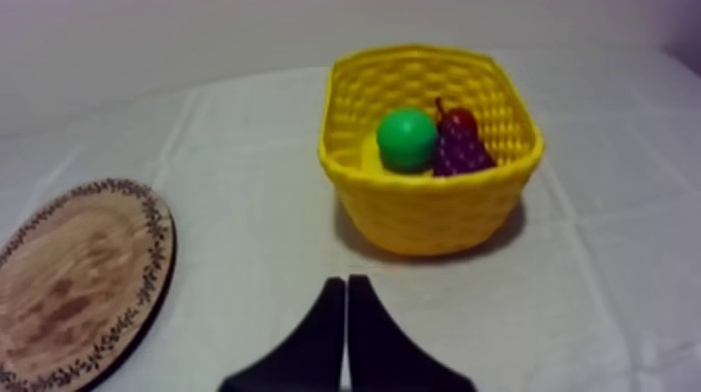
Prompt: Need depth of the yellow basket near [428, 213] from the camera.
A: 0.557 m
B: 0.286 m
C: 0.147 m
Response: B

Prompt: More than 0.2 m between the camera and the round green fruit near [407, 139]?
A: No
B: Yes
Response: B

Prompt: Judging from the image, how far is the round green fruit near [407, 139] from the yellow basket near [428, 213]?
A: 0.165 m
B: 0.111 m
C: 0.244 m
Response: B

Prompt: From the camera, how far is pixel [106, 27]?
A: 0.121 m
B: 0.535 m
C: 0.254 m
Response: B

